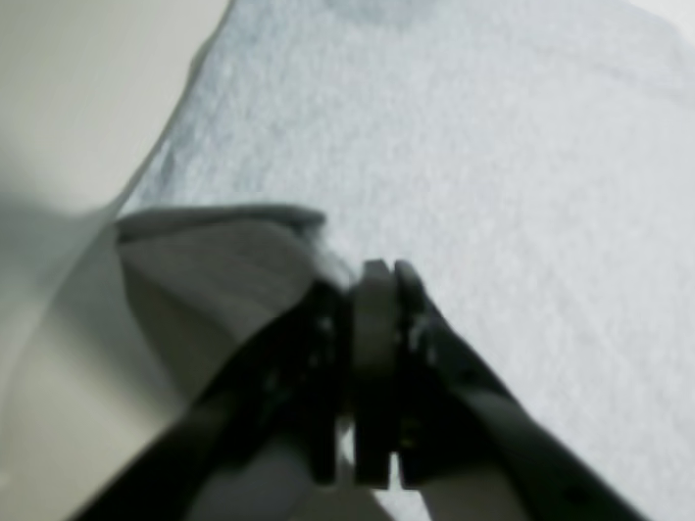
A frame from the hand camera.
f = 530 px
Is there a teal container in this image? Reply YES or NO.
NO
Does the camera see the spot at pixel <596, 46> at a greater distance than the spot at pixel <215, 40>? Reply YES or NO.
YES
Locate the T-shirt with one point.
<554, 236>
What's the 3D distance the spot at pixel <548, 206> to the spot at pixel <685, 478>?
The estimated distance from the spot at pixel <685, 478> to the spot at pixel <548, 206> is 15.2 cm.
